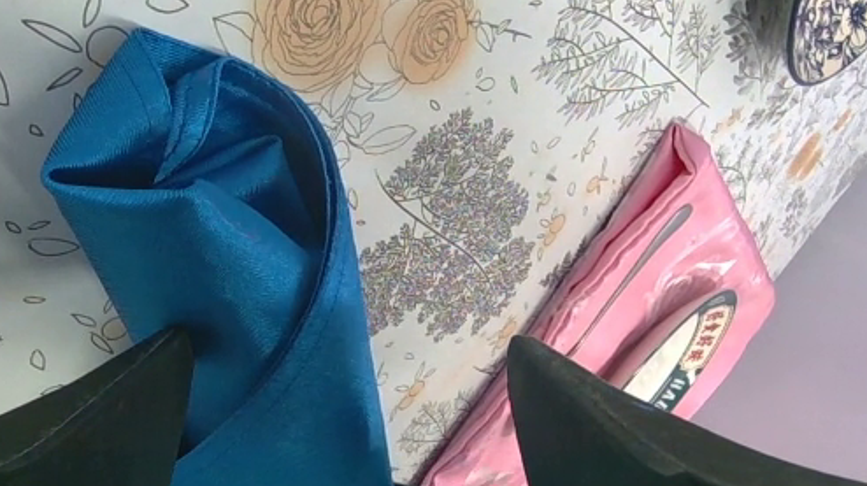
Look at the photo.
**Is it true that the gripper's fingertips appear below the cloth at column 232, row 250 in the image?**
Yes.

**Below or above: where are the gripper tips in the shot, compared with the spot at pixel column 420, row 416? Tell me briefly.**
In the shot, the gripper tips are above the spot at pixel column 420, row 416.

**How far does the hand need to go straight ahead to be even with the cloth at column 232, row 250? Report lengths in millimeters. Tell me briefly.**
Looks like 7 mm.

